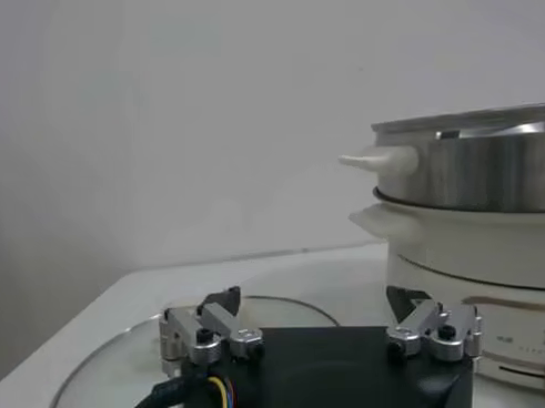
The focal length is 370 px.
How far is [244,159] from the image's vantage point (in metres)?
0.677

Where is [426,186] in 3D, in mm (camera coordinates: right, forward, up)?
(128, 294, 14)

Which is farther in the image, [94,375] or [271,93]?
[271,93]

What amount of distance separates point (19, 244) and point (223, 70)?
50.4cm

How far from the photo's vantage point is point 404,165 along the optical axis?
30.0 centimetres

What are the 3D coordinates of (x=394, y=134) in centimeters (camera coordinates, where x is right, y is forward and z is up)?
(11.0, 32.1, 6.2)

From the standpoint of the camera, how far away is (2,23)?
2.081ft

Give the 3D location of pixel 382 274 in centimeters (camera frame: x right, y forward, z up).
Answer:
(17.1, 55.5, -10.9)

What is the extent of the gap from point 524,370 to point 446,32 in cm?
57.7

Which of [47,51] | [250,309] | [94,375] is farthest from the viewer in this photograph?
[47,51]

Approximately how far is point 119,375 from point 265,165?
1.354ft

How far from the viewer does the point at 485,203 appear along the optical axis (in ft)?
0.831

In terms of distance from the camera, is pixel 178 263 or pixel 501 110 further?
pixel 178 263

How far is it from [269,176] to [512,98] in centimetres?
47.1

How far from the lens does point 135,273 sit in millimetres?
714

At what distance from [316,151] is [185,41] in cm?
29.6

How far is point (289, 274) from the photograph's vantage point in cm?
60.4

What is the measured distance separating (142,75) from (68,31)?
0.453 feet

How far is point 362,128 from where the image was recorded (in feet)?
2.172

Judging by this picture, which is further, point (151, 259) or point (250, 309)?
point (151, 259)

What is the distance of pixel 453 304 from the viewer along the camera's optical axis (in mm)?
290

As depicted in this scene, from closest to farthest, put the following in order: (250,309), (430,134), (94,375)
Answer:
(430,134), (94,375), (250,309)

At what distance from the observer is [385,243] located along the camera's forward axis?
69.5 cm
